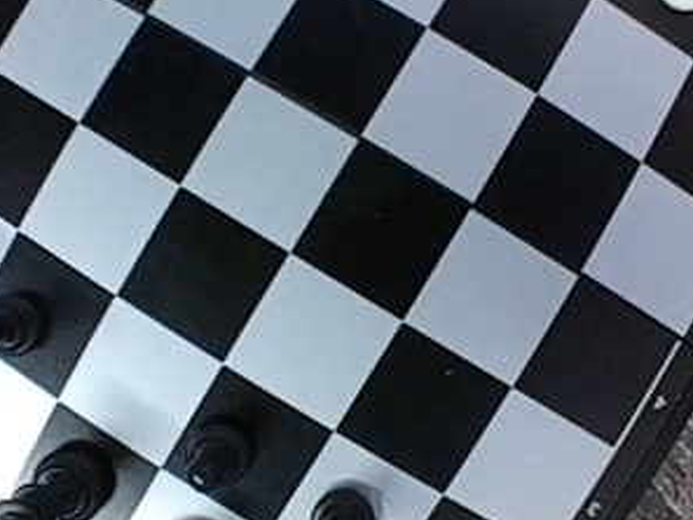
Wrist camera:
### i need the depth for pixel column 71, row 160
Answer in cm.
Somewhere near 19 centimetres.

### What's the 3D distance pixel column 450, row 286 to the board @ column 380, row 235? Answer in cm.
Somewhere around 2 centimetres.

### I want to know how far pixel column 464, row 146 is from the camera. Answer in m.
Depth: 0.19 metres.

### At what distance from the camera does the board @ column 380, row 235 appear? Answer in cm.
Somewhere near 19 centimetres.

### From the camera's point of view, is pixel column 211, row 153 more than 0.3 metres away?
Nope

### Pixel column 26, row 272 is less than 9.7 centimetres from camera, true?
Nope

